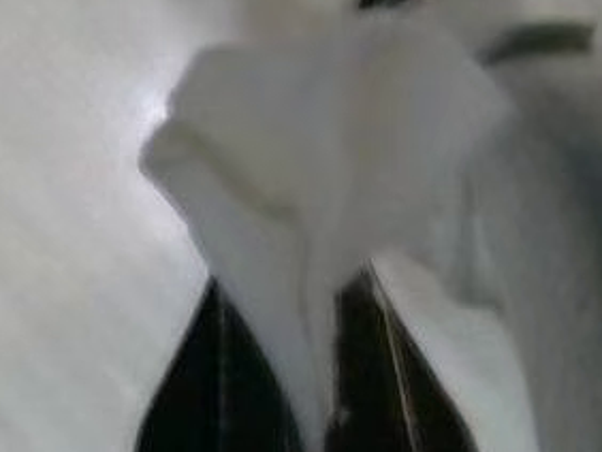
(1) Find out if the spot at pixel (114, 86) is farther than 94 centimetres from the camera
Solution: no
